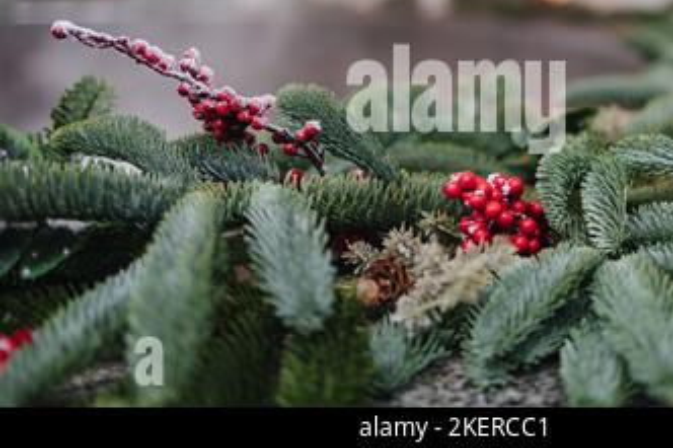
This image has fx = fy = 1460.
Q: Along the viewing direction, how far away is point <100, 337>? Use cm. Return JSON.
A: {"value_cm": 61.6}
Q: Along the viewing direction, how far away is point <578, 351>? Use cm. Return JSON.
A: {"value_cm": 64.8}
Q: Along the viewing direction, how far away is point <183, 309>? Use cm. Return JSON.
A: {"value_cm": 60.1}
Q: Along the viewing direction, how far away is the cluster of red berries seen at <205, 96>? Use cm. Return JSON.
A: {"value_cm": 74.1}
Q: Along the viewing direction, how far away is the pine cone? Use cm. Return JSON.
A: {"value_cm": 70.2}
